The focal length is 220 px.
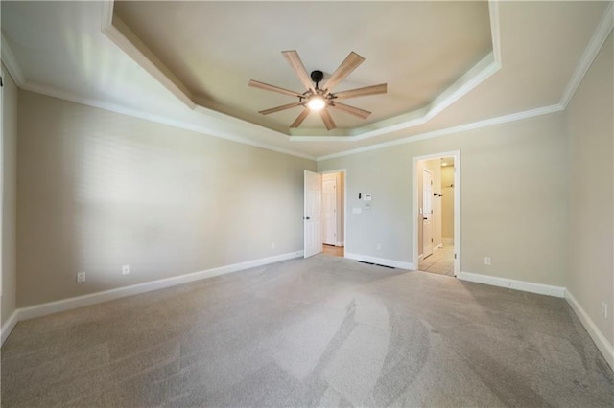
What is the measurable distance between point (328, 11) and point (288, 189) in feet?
11.7

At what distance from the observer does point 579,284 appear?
235 centimetres

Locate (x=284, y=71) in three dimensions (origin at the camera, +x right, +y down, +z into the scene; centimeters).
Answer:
(-26, -151, 247)

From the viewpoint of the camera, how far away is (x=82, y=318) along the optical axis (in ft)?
7.76

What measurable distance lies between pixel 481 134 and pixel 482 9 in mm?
2307

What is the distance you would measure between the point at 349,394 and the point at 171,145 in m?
3.73

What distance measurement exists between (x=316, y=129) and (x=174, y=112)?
7.99ft

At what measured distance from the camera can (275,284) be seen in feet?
11.1

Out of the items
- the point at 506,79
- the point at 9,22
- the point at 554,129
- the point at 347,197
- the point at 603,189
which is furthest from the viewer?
the point at 347,197

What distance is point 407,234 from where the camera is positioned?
4199 millimetres

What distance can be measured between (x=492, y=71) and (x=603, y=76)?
2.47 feet

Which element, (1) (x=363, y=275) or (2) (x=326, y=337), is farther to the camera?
(1) (x=363, y=275)

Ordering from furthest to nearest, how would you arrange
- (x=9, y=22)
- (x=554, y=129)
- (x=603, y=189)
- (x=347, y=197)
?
(x=347, y=197), (x=554, y=129), (x=603, y=189), (x=9, y=22)

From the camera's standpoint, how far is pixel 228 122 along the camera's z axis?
11.3 feet

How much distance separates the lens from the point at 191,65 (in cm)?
242

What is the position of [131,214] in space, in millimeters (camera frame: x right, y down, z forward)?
(-2403, 138, 2986)

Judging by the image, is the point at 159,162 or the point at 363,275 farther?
the point at 363,275

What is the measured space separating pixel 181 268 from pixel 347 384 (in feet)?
9.79

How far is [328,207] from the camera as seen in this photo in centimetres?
705

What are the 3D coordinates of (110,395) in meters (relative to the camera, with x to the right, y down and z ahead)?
(-1.28, 1.25, 1.42)

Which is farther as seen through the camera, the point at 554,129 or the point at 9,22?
the point at 554,129

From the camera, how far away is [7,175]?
2.08 metres

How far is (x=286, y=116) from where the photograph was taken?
12.4 ft
